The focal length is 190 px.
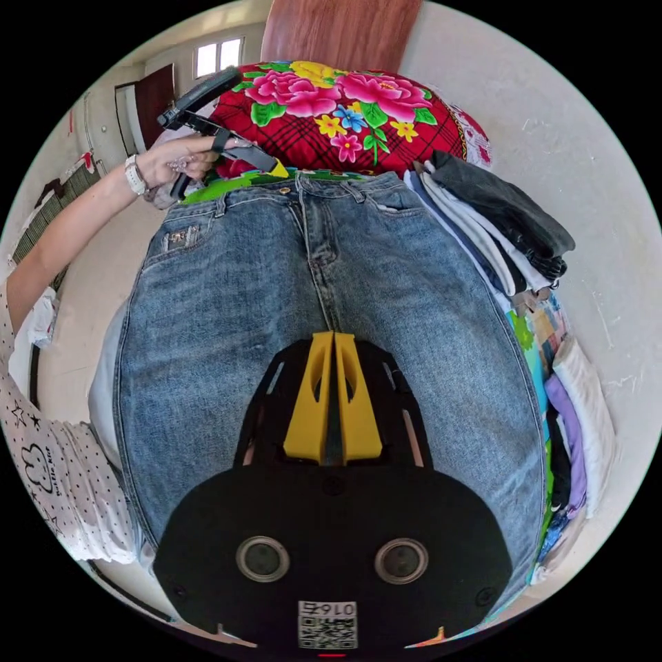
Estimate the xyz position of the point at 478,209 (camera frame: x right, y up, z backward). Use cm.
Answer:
(29.2, 25.9, -27.7)

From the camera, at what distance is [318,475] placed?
0.047 m

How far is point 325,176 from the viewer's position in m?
0.370

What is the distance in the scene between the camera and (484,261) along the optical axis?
0.309 metres

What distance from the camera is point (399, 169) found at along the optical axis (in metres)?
0.387

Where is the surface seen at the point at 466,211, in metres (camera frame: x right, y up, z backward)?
(0.272, 0.258, -0.294)

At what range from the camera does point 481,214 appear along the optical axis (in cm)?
27.5

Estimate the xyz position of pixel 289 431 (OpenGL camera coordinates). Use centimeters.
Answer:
(-1.6, -3.4, -6.5)

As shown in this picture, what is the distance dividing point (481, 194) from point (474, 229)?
8.3 centimetres

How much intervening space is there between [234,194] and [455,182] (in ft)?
1.402

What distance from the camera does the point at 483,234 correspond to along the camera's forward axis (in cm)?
27.8

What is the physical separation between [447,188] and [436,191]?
1.27 inches

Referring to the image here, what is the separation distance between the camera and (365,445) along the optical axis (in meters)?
0.061

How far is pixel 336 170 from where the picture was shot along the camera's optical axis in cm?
37.5

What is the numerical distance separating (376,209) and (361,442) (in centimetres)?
31.0

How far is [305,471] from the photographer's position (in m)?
0.048
